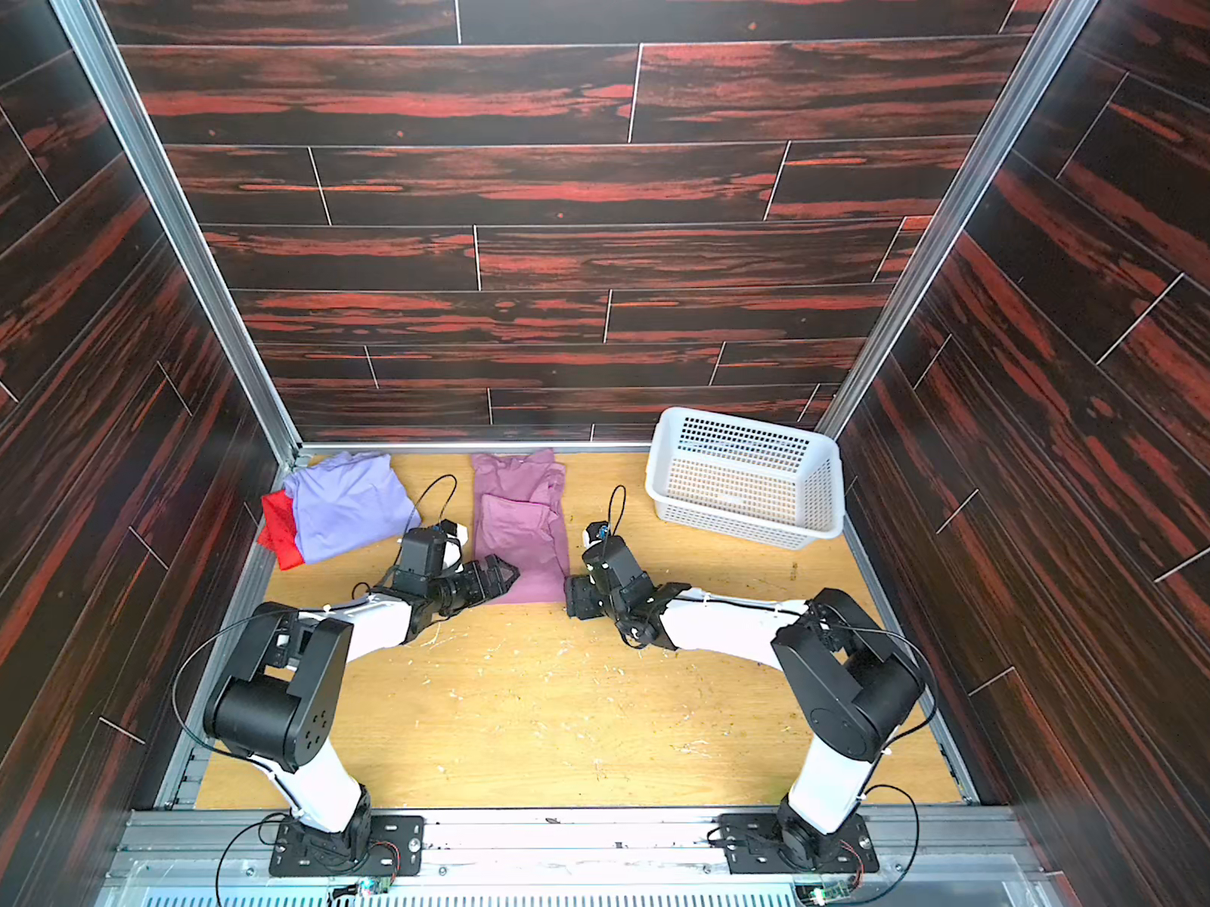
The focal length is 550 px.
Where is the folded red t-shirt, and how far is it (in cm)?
(277, 529), 105.7 cm
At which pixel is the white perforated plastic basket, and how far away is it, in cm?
(751, 480), 116.1 cm
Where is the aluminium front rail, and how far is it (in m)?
(477, 857), 0.747 m
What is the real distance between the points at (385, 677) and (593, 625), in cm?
35.9
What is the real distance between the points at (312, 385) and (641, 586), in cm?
79.3
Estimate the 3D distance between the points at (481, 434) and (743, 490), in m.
0.573
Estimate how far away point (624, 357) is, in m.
1.066
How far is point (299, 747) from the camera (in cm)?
46.8
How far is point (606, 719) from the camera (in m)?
0.869
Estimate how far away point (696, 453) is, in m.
1.195
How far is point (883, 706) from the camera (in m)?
0.480
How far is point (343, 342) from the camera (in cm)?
103.9
